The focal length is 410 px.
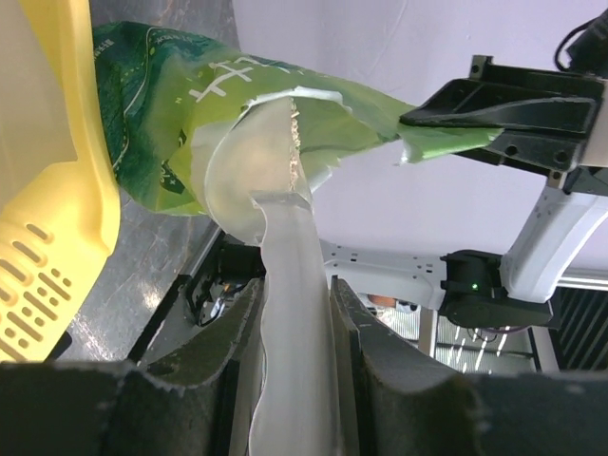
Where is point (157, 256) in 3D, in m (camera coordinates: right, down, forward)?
(-0.175, 0.035, 0.490)

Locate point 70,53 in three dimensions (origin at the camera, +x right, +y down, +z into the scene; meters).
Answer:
(-0.112, -0.084, 0.196)

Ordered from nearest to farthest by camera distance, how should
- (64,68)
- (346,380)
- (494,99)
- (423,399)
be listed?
1. (423,399)
2. (346,380)
3. (64,68)
4. (494,99)

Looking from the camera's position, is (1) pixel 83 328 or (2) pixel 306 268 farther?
(1) pixel 83 328

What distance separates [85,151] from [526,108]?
0.281m

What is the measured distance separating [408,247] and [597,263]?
1.274ft

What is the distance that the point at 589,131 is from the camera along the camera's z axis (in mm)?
277

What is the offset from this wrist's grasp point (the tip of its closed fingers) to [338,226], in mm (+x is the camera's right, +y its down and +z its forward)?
(83, -22, 809)

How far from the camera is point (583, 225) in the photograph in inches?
16.98

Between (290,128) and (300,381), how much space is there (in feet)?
0.358

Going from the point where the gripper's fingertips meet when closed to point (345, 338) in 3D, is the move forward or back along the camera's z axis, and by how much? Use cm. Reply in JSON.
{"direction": "back", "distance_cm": 5.8}

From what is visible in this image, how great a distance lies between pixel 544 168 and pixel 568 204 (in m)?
0.142

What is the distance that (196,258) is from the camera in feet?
1.927

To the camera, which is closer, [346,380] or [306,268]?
[346,380]

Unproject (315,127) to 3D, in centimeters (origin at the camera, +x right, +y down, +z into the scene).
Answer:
(0.6, -5.4, 22.3)

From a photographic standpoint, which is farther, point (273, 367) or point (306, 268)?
point (306, 268)

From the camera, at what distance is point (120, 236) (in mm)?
419

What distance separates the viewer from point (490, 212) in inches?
33.00

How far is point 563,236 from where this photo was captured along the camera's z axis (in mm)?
449

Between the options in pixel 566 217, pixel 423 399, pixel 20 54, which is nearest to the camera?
pixel 423 399

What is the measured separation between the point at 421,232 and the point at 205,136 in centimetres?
79.1

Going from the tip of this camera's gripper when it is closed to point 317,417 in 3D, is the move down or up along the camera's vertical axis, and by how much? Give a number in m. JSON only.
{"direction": "down", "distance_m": 0.028}

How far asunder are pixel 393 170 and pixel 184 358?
79.5 cm

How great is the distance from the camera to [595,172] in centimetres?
36.9

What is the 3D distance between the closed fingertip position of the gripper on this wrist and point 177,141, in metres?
0.110

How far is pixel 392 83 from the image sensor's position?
0.721m

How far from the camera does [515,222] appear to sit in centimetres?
84.5
